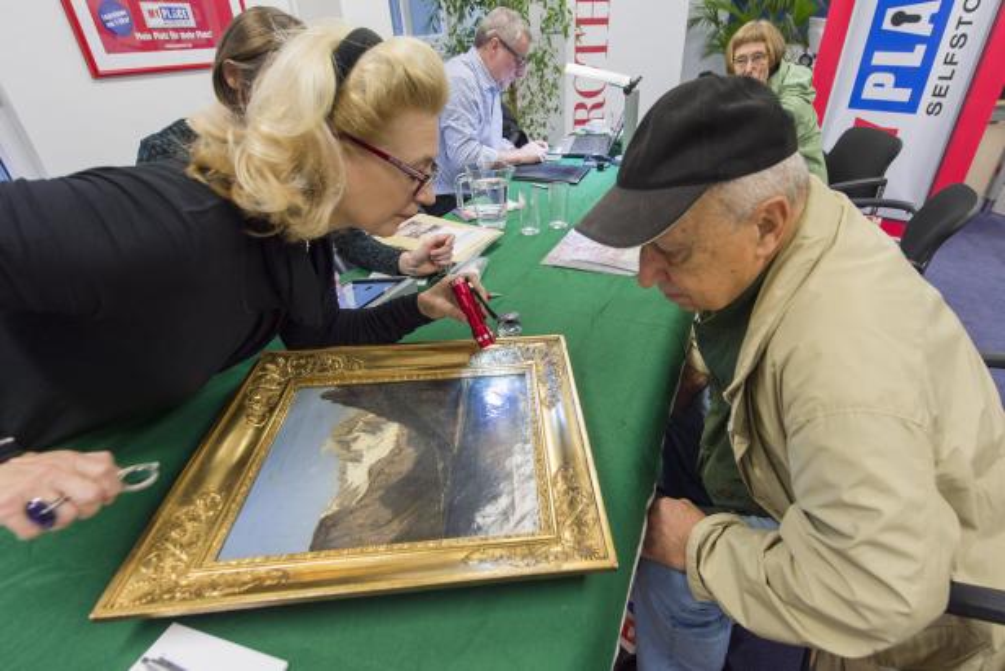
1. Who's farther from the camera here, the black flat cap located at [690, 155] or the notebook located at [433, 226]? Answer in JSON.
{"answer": "notebook"}
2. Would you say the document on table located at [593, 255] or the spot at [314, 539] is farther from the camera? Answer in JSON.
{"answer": "document on table located at [593, 255]"}
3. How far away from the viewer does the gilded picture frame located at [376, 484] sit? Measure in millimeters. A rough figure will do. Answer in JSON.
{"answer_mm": 704}
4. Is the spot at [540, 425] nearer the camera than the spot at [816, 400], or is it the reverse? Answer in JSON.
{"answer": "spot at [816, 400]"}
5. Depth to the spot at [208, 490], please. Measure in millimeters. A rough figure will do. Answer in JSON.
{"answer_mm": 695}
